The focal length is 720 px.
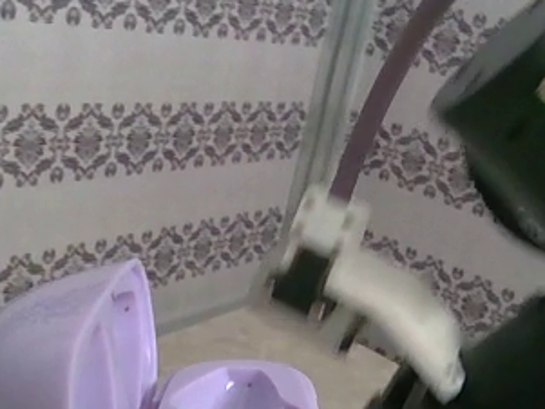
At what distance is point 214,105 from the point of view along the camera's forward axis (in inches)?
29.13

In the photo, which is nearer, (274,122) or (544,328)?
(544,328)

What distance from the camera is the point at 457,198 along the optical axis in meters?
0.803

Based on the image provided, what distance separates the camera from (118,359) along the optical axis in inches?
3.24

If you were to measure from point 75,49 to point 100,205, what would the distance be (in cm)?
15.0

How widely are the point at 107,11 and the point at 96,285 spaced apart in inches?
22.06

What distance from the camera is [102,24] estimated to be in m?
0.597

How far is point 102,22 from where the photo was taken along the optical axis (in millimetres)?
596

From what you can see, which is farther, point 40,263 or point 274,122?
point 274,122

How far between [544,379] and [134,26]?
0.506m

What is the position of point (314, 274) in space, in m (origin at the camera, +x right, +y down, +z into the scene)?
(0.013, 0.023, 0.233)

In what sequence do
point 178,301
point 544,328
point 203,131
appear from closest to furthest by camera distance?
point 544,328 < point 203,131 < point 178,301

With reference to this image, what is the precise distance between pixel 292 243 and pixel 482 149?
71 millimetres

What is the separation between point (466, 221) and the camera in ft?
2.623

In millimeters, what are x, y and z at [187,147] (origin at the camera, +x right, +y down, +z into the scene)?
(-87, -58, 729)

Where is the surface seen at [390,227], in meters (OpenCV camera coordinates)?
(0.139, 0.028, 0.858)

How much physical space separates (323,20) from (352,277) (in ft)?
2.129

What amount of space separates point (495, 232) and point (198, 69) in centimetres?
36.0

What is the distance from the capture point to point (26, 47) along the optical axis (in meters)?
0.549

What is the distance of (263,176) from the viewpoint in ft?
2.790

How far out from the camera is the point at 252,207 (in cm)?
85.4

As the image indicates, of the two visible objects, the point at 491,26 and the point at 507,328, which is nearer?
the point at 507,328

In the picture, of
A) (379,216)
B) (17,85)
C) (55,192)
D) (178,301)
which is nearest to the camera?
(17,85)
